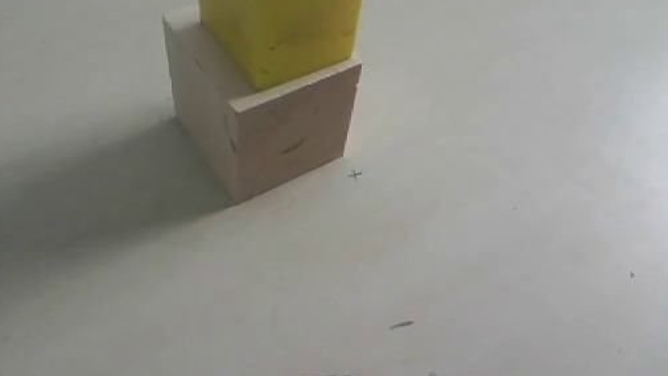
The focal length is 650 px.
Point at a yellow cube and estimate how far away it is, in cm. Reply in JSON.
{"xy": [285, 25], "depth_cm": 30.2}
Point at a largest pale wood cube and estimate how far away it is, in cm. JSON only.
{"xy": [266, 137], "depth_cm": 35.1}
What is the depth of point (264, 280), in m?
0.364
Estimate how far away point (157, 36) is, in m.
0.453
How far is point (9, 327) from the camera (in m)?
0.333
